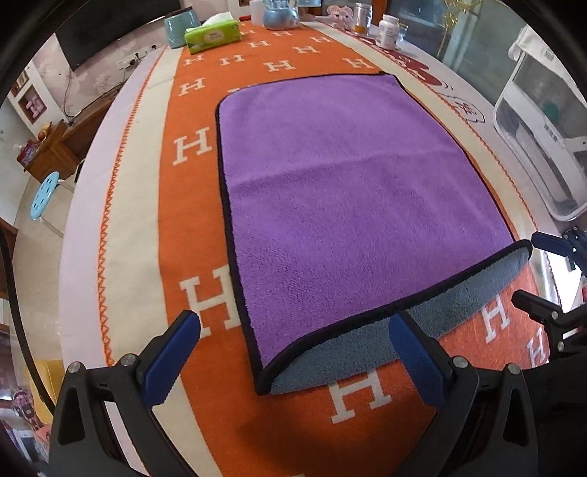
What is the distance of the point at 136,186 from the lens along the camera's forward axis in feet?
0.646

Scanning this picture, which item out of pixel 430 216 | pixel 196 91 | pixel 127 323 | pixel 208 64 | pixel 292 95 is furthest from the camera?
pixel 208 64

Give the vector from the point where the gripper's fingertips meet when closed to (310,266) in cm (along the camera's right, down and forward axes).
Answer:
(1.3, -2.2, 2.7)

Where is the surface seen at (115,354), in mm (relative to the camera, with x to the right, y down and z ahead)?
(-153, 91, 134)

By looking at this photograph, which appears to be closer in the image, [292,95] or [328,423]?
[328,423]

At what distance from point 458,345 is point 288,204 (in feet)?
0.604

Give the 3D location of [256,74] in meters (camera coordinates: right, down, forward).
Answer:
(-0.057, -0.275, 0.276)

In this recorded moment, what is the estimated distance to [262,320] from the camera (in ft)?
0.475

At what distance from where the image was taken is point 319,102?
23.0cm

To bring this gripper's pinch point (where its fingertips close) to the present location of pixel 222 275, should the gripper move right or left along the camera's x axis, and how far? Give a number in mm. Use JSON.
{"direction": "left", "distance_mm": 51}

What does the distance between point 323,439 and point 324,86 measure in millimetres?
377

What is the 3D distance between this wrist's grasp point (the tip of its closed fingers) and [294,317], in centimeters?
1.9

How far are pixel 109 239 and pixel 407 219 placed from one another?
0.284m

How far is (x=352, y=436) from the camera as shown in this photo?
11.5cm

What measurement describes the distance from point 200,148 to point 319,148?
12.5 centimetres

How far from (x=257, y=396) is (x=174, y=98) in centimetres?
40.1

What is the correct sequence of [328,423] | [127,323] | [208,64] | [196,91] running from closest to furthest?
[328,423] < [127,323] < [196,91] < [208,64]

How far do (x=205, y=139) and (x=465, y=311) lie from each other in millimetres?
298

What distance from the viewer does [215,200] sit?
0.185 metres

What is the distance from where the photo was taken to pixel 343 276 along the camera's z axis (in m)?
0.155

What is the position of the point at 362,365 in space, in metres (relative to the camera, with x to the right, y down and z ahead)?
(0.045, 0.074, 0.124)

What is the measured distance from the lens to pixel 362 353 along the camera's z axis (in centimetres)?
12.4

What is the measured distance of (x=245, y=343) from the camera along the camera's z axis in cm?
14.2

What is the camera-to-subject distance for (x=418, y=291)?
5.85 inches

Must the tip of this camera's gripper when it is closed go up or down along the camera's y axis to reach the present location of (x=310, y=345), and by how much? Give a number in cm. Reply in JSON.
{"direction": "down", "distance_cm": 1.9}

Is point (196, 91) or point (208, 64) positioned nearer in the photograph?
point (196, 91)

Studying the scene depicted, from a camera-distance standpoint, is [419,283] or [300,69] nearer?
[419,283]
